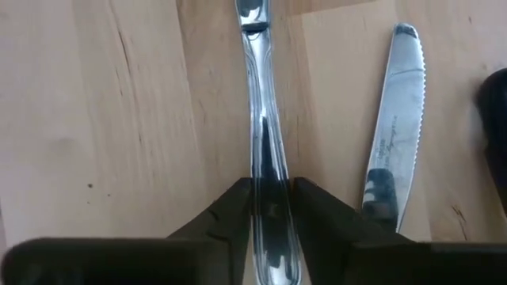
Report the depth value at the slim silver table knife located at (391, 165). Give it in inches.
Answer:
3.5
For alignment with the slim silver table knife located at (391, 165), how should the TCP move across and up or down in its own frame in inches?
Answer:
1.5 to the right and 0.7 up
